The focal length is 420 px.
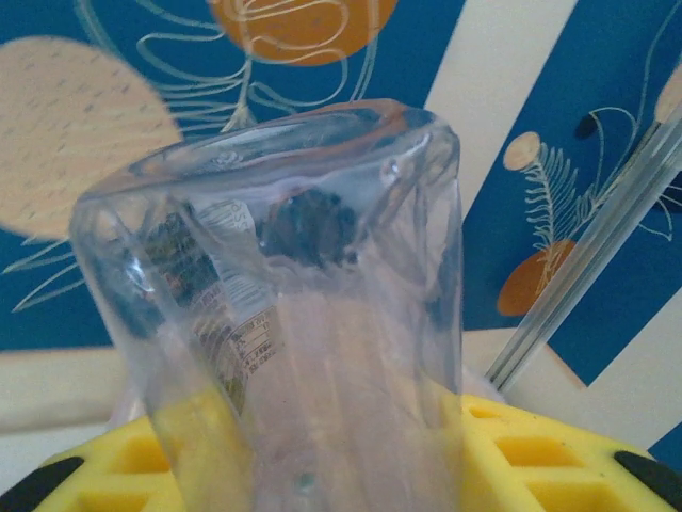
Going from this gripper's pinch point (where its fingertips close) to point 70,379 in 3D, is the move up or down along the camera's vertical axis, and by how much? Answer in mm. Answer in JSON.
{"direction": "down", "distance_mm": 105}

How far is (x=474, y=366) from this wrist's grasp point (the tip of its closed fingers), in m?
0.756

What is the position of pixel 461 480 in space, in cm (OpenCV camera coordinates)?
(2.1, 3.8, 7.1)

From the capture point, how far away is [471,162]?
48.5cm

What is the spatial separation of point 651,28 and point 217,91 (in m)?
0.476

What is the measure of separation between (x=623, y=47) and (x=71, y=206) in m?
0.590

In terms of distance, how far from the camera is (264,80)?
35.3 centimetres

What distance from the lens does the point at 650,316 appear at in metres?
0.598

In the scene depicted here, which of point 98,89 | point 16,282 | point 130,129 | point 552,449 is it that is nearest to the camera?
point 552,449

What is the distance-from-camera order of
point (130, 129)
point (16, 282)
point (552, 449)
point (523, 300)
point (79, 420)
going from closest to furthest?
1. point (552, 449)
2. point (130, 129)
3. point (16, 282)
4. point (79, 420)
5. point (523, 300)

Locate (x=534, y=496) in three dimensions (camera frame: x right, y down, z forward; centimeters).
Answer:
(2.6, 3.2, 5.5)

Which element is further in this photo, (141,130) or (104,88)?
(141,130)

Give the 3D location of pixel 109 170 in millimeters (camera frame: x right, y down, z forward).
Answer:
(-197, -72, 352)

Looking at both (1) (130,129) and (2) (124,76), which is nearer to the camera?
(2) (124,76)

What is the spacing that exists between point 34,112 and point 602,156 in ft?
2.074

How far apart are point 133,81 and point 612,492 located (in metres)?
0.368

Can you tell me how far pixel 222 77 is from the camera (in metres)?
0.340

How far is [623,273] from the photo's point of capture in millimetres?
632

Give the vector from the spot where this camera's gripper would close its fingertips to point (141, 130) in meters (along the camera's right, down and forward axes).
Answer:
(-0.167, -0.137, 0.249)

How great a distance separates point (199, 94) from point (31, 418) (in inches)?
16.89

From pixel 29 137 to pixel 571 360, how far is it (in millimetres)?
780

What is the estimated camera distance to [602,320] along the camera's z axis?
65.8 cm

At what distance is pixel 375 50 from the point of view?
371mm

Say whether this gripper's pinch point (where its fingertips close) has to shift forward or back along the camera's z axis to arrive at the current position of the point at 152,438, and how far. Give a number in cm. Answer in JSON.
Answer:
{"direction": "back", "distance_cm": 2.3}

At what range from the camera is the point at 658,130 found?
0.567 metres

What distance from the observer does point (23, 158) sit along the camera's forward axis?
32.5cm

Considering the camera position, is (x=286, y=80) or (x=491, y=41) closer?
(x=286, y=80)
